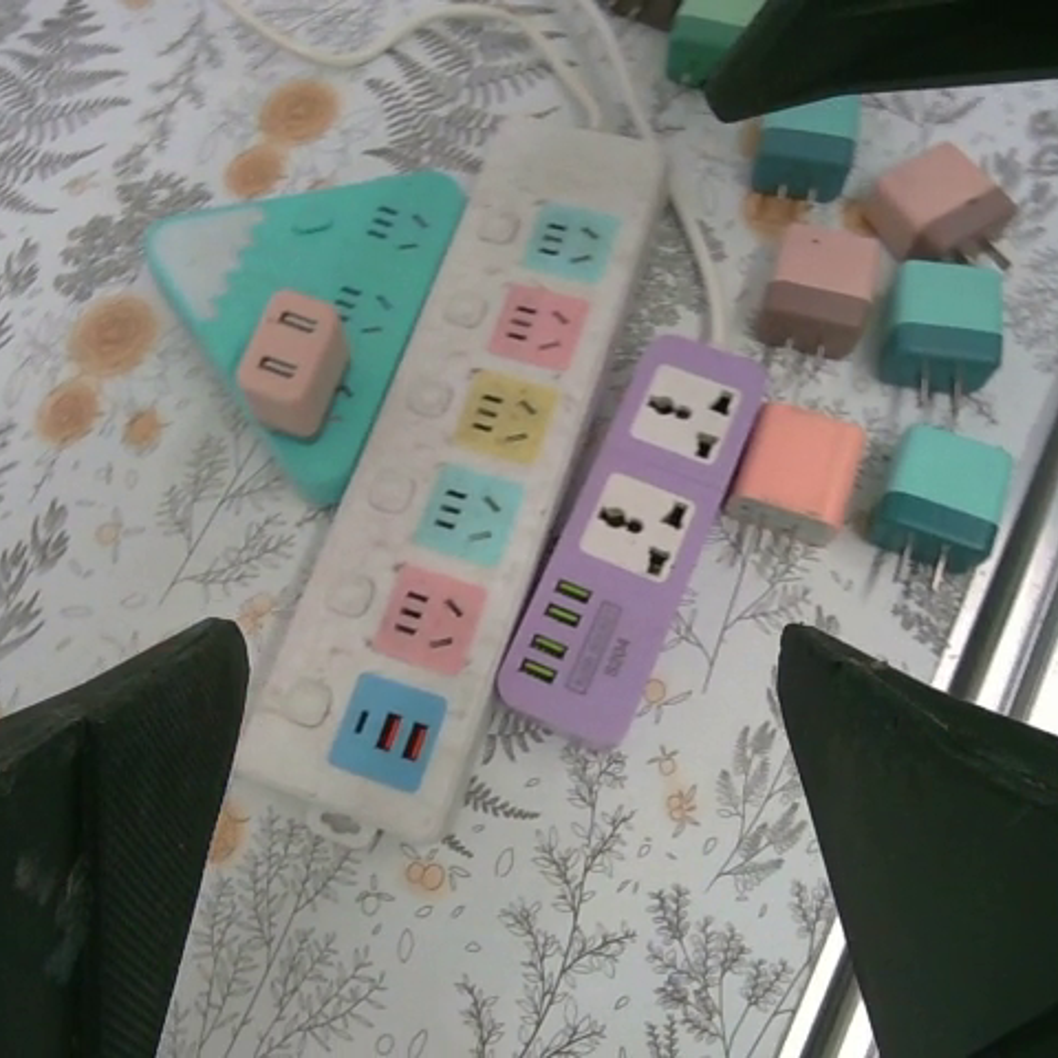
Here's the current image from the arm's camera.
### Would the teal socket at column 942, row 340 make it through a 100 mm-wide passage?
yep

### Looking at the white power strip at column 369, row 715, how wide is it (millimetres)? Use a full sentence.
The white power strip at column 369, row 715 is approximately 78 mm in width.

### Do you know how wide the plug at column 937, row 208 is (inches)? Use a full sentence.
Width-wise, the plug at column 937, row 208 comes in at 2.3 in.

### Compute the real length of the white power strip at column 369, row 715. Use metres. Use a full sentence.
Judging from the image, the white power strip at column 369, row 715 is about 0.308 m long.

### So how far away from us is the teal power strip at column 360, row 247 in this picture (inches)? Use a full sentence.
The teal power strip at column 360, row 247 has a depth from the camera of 14.2 in.

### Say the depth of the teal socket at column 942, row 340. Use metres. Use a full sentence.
In camera coordinates, the teal socket at column 942, row 340 has a depth of 0.336 m.

